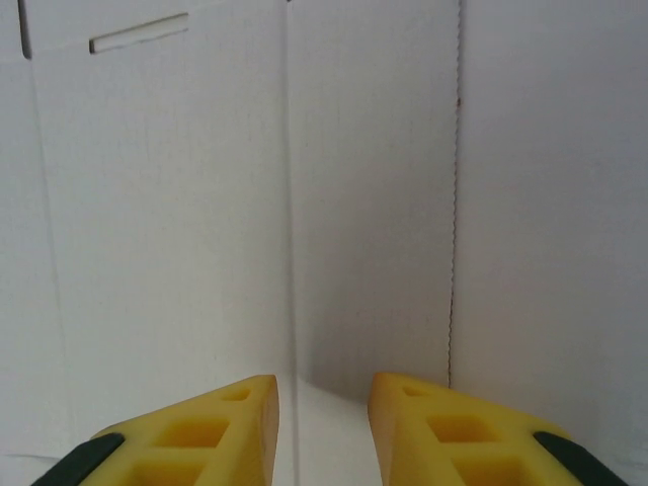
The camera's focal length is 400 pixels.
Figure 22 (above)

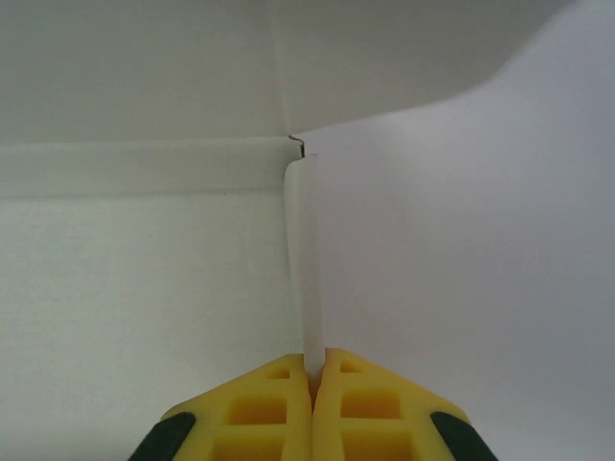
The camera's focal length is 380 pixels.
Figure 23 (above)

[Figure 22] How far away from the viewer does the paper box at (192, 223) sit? The paper box at (192, 223) is at a depth of 103 mm.
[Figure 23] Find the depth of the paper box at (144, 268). The distance between the lens and the paper box at (144, 268) is 121 mm.
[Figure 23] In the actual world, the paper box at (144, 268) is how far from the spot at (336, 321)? The distance of the paper box at (144, 268) from the spot at (336, 321) is about 64 mm.
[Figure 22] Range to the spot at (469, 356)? Along the camera's viewing axis, the spot at (469, 356) is 81 mm out.
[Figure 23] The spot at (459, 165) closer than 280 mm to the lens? yes
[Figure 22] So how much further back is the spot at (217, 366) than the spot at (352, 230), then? From the camera, the spot at (217, 366) is more distant than the spot at (352, 230) by 20 mm.
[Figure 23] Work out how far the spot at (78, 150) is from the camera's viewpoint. Seen from the camera, the spot at (78, 150) lies at a depth of 121 mm.
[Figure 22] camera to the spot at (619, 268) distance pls The distance from the camera to the spot at (619, 268) is 69 mm.
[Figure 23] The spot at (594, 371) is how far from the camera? The estimated depth of the spot at (594, 371) from the camera is 119 mm.
